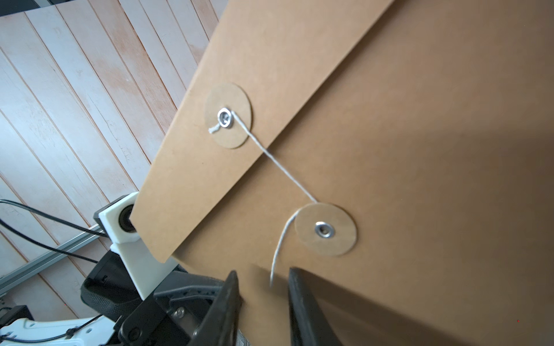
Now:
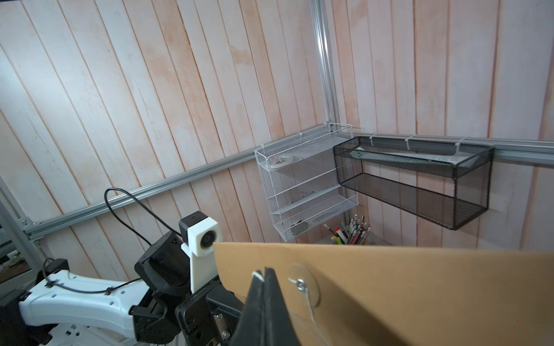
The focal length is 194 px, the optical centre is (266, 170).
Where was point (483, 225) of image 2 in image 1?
hidden
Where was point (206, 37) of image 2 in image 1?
[161, 40]
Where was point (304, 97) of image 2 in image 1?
hidden
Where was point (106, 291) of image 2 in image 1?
[66, 335]
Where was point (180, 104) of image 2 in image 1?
[145, 114]
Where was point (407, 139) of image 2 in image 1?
hidden
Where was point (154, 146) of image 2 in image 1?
[124, 165]
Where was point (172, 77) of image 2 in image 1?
[131, 87]
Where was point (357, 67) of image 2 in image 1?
hidden
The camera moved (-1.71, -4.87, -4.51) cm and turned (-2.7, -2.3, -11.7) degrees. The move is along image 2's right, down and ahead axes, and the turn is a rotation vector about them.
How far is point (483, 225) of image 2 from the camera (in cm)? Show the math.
In image 1: hidden, so can't triangulate
Estimated depth ≈ 46.4 cm
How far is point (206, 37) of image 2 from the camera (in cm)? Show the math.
In image 1: (161, 40)
Lens distortion: small, but non-square pixels can throw off triangulation
Estimated depth ≈ 61.6 cm
